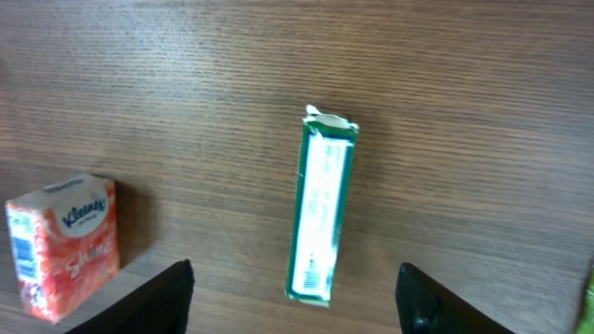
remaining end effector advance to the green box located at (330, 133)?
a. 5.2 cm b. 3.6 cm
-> a.
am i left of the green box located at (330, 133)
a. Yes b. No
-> a.
